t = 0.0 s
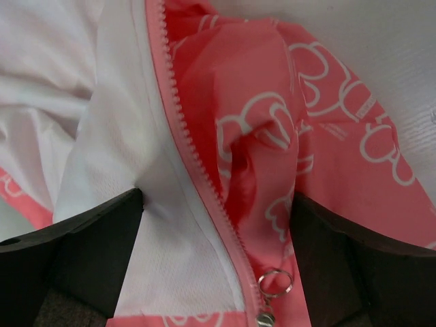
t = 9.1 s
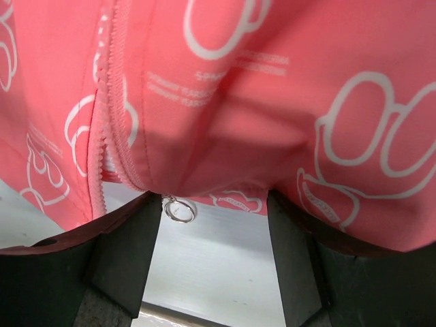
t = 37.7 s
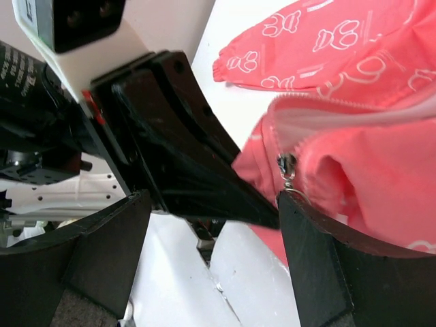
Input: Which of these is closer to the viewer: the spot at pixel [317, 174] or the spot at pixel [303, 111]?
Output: the spot at pixel [317, 174]
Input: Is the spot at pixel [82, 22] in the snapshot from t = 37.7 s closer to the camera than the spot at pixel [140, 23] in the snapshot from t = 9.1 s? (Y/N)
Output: N
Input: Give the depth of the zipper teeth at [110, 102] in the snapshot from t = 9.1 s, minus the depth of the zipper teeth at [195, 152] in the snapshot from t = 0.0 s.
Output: -22 mm
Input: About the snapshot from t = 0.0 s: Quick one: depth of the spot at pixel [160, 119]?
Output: 115 mm
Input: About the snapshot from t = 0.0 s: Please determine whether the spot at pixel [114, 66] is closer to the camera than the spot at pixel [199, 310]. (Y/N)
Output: Y
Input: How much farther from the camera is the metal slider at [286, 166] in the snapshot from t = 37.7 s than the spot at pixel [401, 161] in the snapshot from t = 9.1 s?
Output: 57 mm
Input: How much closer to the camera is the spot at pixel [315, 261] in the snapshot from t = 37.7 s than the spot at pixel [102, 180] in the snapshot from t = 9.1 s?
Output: 36 mm
